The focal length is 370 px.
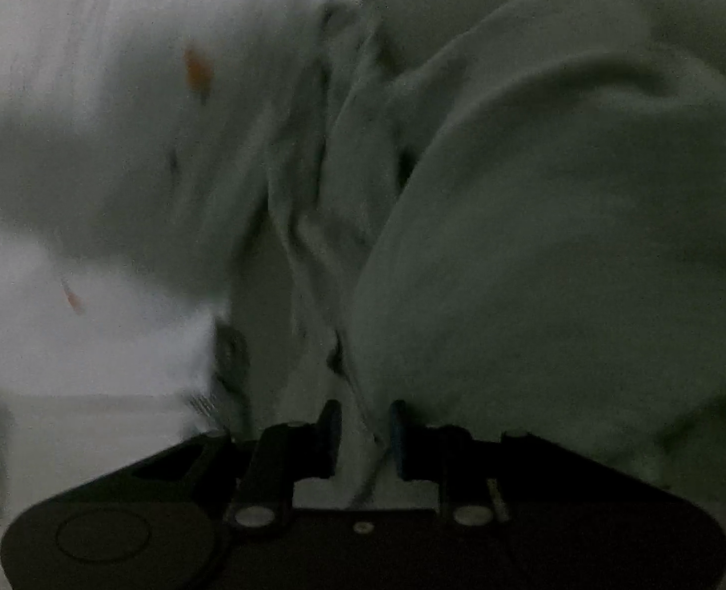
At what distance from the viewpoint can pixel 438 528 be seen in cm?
5.1

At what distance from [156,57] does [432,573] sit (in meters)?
0.45

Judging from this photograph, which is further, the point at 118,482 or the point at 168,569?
the point at 118,482

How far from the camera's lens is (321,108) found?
345 millimetres

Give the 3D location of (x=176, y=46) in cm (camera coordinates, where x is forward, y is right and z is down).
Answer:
(29.2, -19.6, -26.6)

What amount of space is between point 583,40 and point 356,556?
0.552 feet

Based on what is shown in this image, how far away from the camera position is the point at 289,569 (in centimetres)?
4.1

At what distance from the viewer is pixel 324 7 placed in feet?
1.01

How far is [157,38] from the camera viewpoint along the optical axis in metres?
0.28

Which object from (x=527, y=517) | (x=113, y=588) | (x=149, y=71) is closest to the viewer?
(x=113, y=588)

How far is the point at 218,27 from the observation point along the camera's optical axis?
0.966 ft

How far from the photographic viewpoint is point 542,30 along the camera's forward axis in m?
0.11

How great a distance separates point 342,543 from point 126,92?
44.9 cm

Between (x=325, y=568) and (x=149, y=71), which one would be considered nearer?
(x=325, y=568)

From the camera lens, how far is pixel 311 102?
349mm

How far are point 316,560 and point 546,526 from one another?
0.04 metres

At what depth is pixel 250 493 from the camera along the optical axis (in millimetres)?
60

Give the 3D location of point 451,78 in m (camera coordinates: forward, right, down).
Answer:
(0.171, 0.047, -0.116)

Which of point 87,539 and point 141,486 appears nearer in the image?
point 87,539

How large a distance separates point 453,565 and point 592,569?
0.02 m

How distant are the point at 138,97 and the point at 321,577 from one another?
0.45 meters

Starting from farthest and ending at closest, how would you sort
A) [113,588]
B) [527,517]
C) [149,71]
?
1. [149,71]
2. [527,517]
3. [113,588]

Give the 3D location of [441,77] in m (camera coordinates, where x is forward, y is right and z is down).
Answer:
(0.177, 0.042, -0.120)
